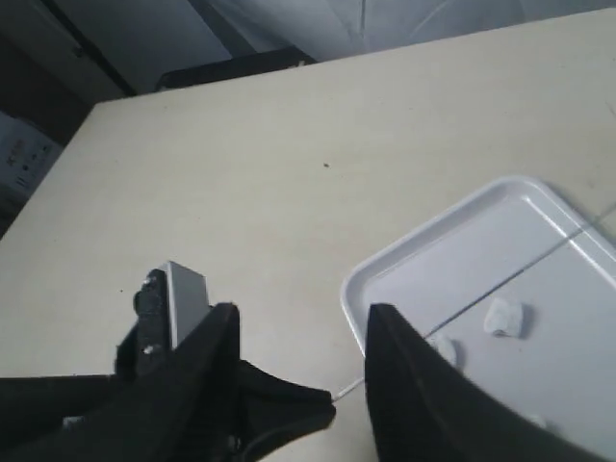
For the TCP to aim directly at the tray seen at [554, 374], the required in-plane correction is 166 mm right and 140 mm down.
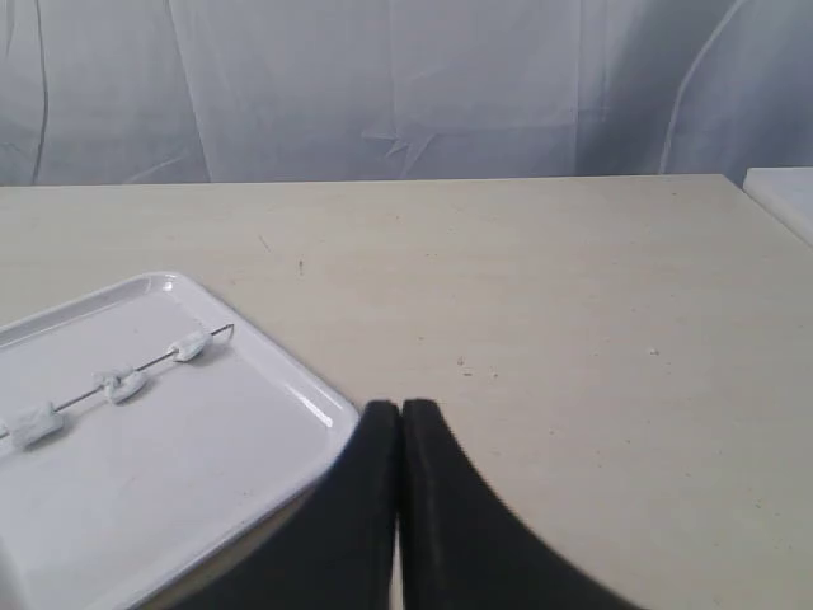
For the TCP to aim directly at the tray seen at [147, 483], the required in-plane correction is 133 mm left and 147 mm down.
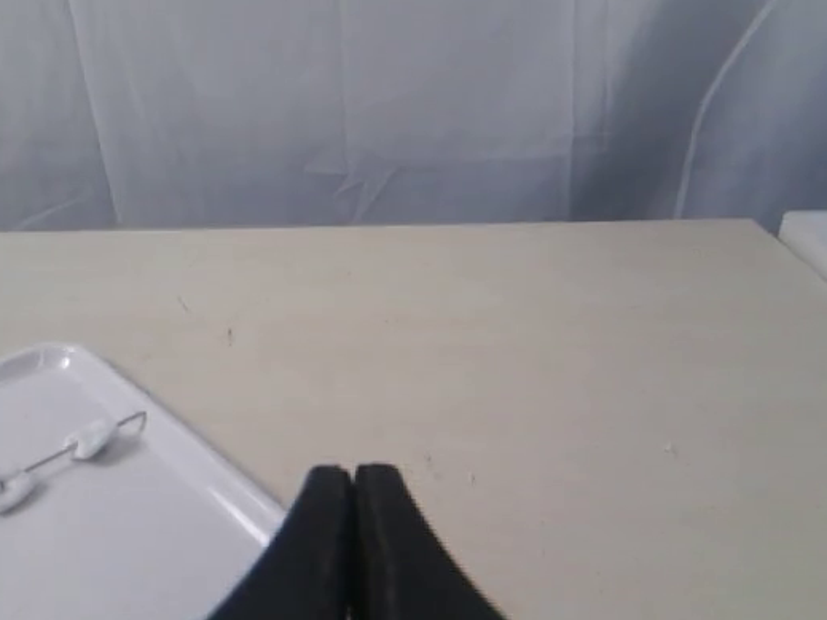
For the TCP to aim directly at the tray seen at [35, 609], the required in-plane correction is 136 mm left and 167 mm down.
